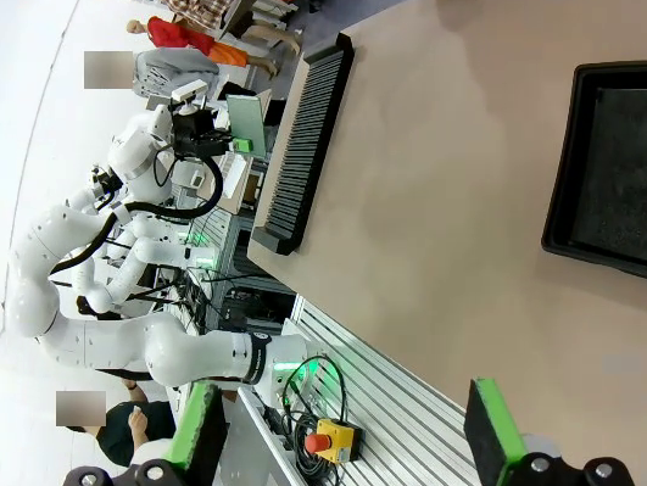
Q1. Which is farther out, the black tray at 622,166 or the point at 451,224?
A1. the point at 451,224

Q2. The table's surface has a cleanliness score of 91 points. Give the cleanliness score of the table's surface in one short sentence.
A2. The table's surface has a cleanliness score of 91 points.

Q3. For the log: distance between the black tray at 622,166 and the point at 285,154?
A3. ~790 mm

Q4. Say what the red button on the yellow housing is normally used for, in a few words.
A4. Stopping the machine in an emergency.

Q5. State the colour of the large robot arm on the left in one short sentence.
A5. The robot arm is white.

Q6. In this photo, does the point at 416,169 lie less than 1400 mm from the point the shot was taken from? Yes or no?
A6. yes

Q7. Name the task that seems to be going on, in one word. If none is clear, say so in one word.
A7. Unclear

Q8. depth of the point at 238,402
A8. ~1286 mm

